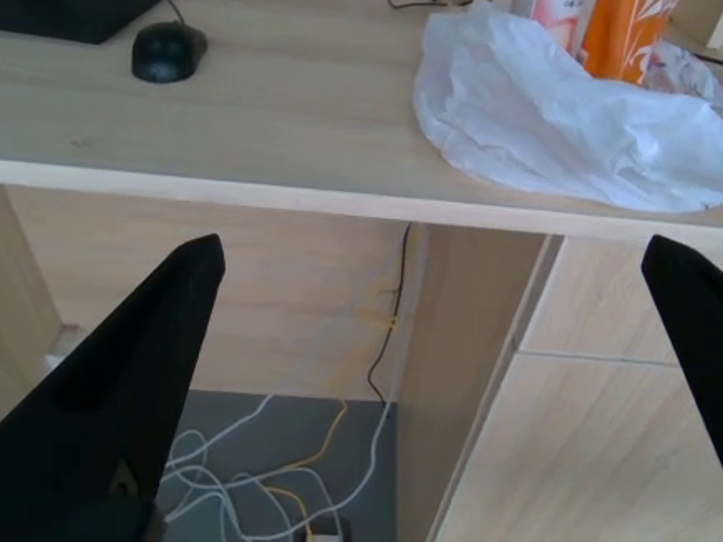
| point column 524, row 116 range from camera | 13.8in. |
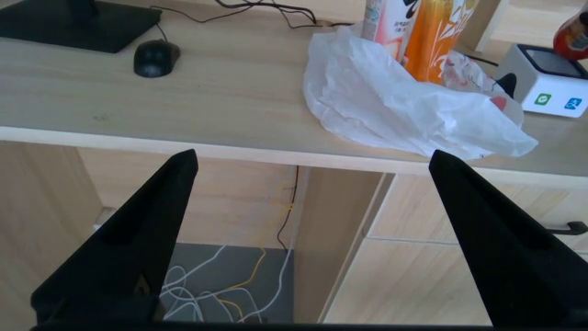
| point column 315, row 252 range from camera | 30.6in. |
